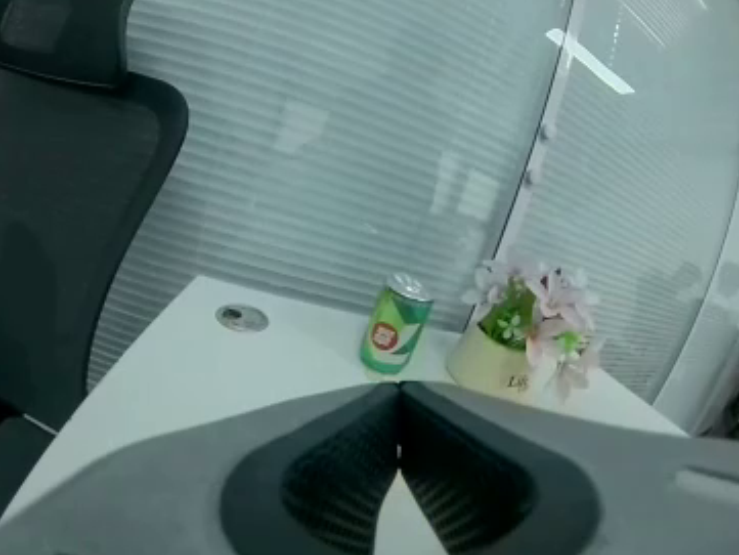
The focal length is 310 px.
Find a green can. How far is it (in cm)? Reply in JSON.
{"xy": [404, 306], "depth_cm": 33.6}
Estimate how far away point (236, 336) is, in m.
0.318
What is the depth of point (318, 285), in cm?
53.2
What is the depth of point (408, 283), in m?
0.357
